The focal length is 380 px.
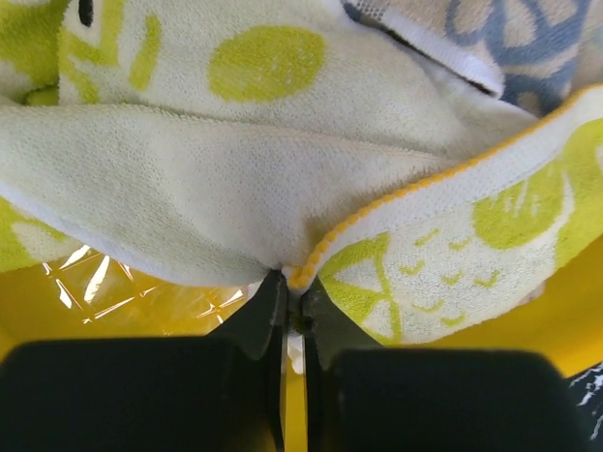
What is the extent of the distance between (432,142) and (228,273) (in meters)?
0.084

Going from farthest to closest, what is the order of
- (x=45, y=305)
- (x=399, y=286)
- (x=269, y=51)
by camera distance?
(x=45, y=305), (x=399, y=286), (x=269, y=51)

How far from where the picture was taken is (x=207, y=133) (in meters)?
0.118

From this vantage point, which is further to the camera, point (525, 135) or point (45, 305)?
point (45, 305)

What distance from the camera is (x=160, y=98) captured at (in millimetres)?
116

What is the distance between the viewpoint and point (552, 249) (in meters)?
0.148

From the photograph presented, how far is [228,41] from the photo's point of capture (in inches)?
4.42

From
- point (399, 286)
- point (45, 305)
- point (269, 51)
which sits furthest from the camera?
point (45, 305)

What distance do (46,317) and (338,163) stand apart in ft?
0.473

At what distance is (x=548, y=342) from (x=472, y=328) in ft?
0.105

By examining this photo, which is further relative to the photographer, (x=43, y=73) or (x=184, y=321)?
(x=184, y=321)

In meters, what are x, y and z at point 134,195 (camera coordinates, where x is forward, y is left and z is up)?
(0.120, 0.054, 0.010)

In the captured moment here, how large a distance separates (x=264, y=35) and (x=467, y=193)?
84mm

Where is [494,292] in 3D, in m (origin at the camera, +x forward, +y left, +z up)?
(0.149, -0.077, -0.027)

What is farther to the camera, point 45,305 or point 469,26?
point 45,305

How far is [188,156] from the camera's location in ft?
0.391

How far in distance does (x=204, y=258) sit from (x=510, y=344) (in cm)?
14.7

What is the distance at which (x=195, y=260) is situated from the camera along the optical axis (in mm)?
131

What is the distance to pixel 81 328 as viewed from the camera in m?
0.169

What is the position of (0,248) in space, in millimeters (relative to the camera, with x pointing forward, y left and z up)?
(134, 109, -8)

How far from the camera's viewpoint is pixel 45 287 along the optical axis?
0.526ft

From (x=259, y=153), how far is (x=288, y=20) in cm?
4.2

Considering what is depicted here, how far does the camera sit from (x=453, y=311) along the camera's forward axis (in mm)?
150
